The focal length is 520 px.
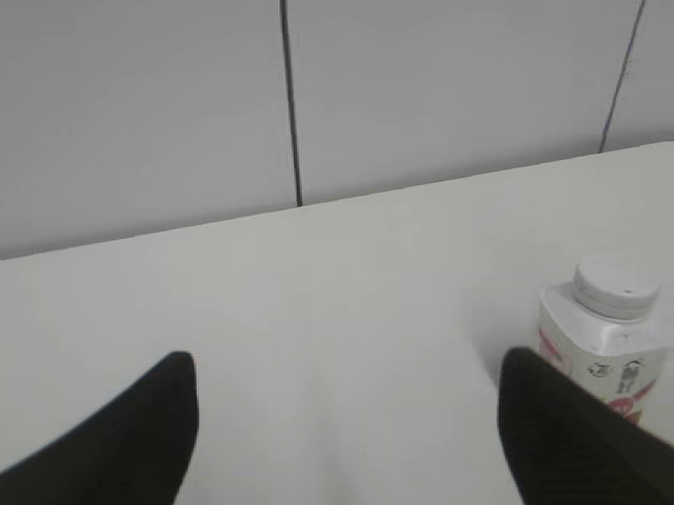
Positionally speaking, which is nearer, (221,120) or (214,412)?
(214,412)

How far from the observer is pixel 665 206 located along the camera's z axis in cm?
51.8

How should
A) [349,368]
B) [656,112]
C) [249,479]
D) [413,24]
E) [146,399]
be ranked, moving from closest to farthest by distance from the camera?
[146,399]
[249,479]
[349,368]
[413,24]
[656,112]

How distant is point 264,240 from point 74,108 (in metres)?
0.209

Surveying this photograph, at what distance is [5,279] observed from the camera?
495 millimetres

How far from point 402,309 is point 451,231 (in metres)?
0.119

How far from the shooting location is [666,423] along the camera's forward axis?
0.324 meters

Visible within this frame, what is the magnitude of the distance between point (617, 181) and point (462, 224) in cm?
18.8

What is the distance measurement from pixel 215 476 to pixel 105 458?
26.7 centimetres

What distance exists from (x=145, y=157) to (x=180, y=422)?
0.451 m

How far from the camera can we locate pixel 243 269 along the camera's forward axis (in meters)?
0.480

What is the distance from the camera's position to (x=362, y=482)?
0.306 meters

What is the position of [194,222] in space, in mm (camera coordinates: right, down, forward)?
(-155, -14, 563)

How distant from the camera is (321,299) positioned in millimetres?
439

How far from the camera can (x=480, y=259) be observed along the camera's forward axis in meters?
0.469

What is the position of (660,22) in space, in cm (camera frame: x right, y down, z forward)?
(34.1, -22.4, 55.0)

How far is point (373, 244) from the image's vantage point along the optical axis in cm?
49.8

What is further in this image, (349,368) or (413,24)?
(413,24)

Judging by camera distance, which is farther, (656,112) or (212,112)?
(656,112)

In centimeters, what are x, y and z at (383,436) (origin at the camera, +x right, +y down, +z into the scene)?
(3.0, 12.8, 33.0)

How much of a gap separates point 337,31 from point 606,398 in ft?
1.224

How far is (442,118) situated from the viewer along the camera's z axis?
559 mm

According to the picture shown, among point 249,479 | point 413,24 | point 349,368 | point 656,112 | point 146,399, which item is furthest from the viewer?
point 656,112
